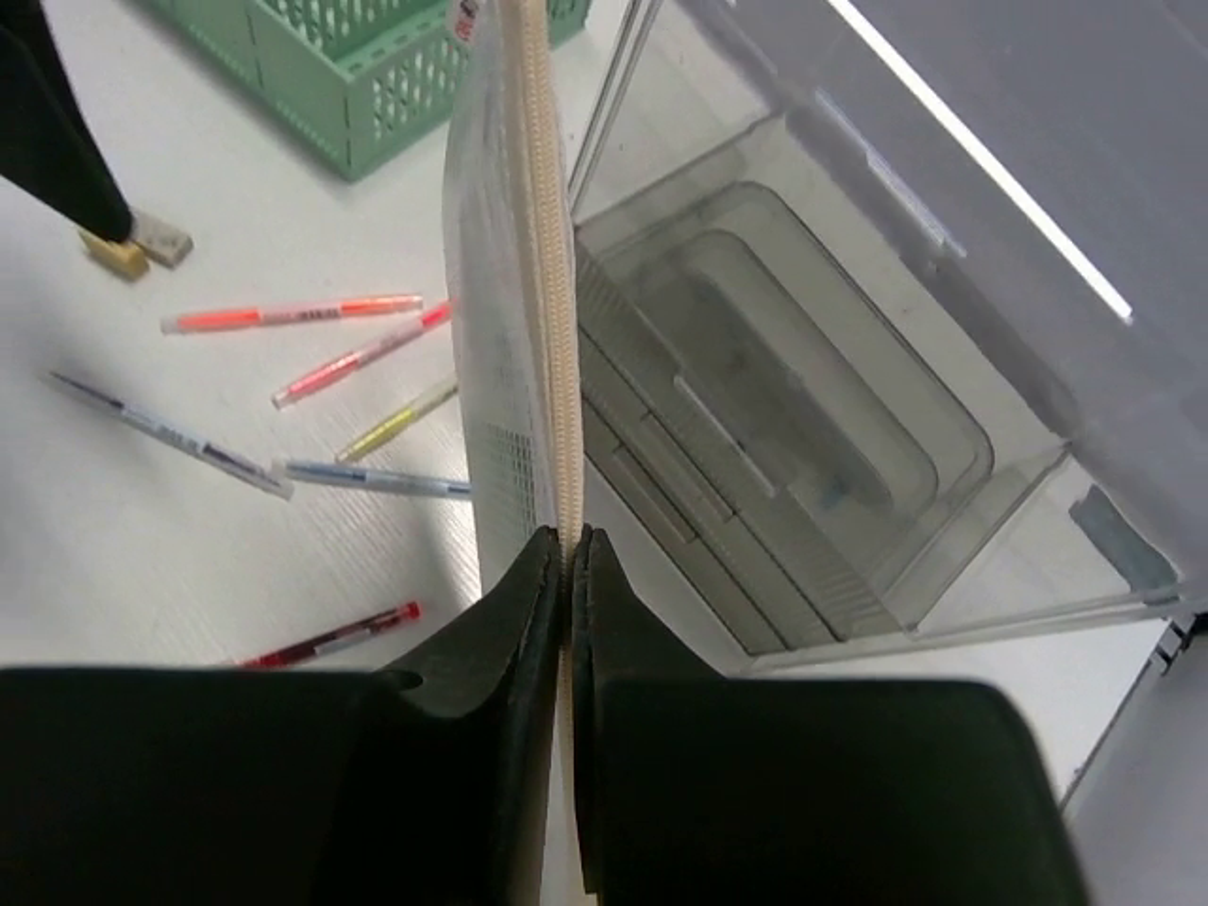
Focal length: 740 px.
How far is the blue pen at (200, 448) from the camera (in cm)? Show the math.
Real span ≈ 14.5 cm
Opposite edges: (55, 379), (291, 492)
Span in pixels = √((291 - 55)² + (492 - 379)²) = 262 px
Depth = focal length × real span / span in pixels = 740 × 14.5 / 262 = 41.0 cm
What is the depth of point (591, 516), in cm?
47.4
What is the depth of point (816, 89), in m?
0.238
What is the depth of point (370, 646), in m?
0.411
